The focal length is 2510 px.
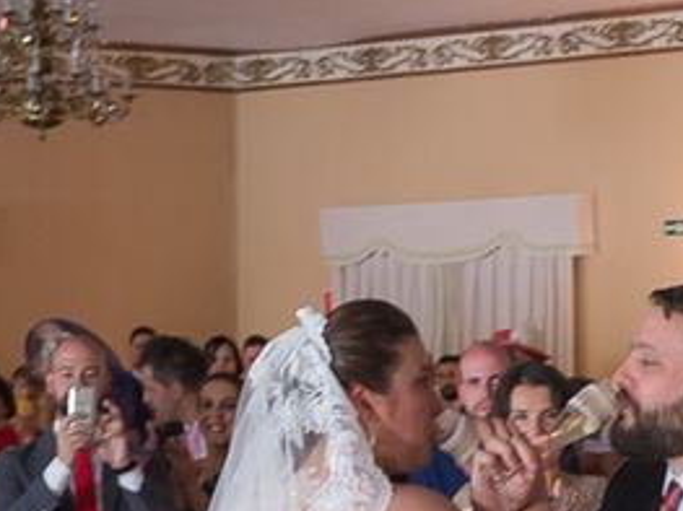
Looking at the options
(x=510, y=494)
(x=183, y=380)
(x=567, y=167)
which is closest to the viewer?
(x=510, y=494)

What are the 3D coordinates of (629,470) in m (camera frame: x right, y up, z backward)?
(0.45, -0.34, -3.95)

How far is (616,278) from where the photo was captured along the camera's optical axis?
14.3 metres

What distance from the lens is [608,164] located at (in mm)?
14356

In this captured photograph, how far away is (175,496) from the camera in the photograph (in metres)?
6.38

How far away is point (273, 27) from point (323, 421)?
10948 millimetres

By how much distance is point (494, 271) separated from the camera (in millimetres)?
14798

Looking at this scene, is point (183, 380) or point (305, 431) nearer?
point (305, 431)

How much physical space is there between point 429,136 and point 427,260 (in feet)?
2.56

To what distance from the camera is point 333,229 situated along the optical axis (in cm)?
1584

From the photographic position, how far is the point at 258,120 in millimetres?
16502

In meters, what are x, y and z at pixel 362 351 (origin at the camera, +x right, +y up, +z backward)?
(0.03, -0.16, -4.06)

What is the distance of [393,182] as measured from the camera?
51.1 ft

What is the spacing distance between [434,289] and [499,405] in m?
8.95

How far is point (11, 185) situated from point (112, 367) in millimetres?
9316

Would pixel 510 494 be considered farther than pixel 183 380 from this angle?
No

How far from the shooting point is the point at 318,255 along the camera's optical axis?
635 inches

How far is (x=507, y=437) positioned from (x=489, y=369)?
3.10 meters

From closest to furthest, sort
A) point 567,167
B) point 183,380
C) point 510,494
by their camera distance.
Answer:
point 510,494, point 183,380, point 567,167

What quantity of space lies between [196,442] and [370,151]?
25.7 feet

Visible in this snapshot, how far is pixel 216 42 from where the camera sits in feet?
51.9

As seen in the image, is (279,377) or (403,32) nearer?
(279,377)

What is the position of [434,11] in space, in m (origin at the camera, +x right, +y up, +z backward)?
(0.52, 1.37, -14.09)
